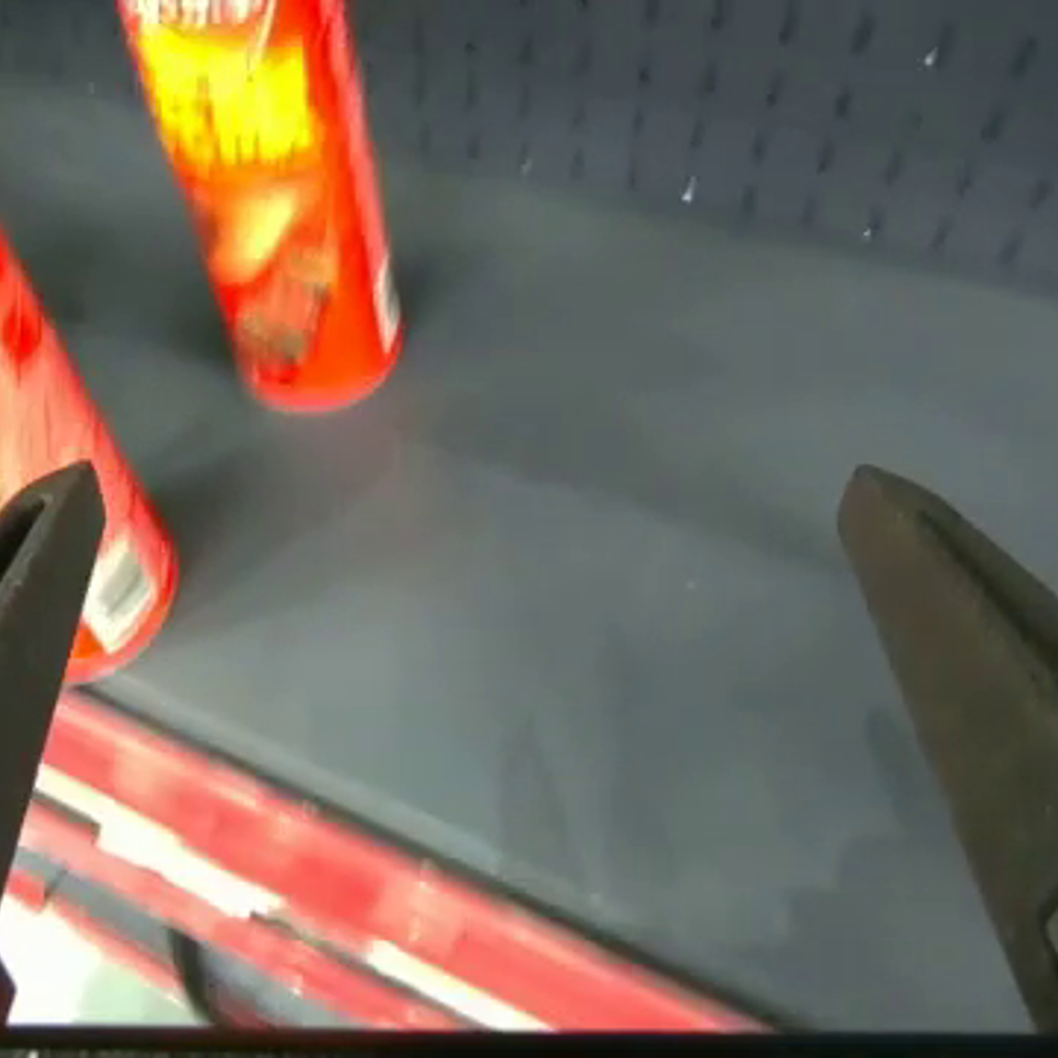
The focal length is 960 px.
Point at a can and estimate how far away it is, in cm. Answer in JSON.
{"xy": [242, 60], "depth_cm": 25.8}
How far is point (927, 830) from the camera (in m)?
0.266
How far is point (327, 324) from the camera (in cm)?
34.2
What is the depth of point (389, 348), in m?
0.372
